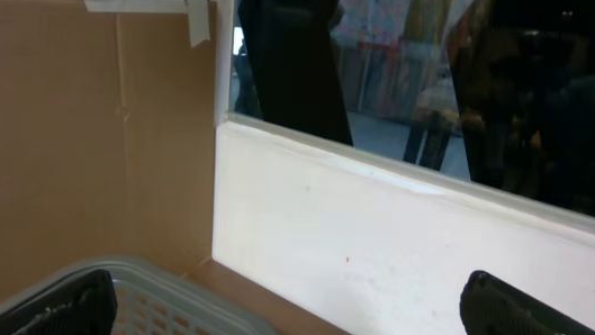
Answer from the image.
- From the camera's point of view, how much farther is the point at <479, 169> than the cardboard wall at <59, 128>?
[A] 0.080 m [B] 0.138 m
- [A] 0.080 m
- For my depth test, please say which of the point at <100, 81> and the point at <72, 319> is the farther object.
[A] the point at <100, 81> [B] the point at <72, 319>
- [A] the point at <100, 81>
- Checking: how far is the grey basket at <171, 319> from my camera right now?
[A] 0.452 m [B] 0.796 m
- [A] 0.452 m
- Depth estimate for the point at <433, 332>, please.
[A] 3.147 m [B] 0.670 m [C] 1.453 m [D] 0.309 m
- [B] 0.670 m
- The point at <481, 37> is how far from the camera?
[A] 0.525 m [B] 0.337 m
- [A] 0.525 m
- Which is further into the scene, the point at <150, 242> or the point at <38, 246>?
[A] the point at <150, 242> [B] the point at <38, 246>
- [A] the point at <150, 242>
